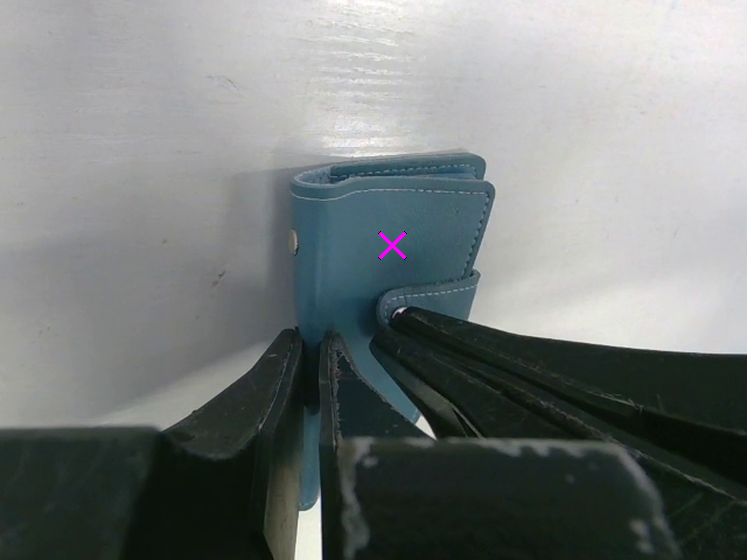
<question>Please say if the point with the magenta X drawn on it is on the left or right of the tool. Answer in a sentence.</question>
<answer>It's right for the point with the magenta X drawn on it.</answer>
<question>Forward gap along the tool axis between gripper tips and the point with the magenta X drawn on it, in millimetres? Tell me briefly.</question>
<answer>22 mm.</answer>
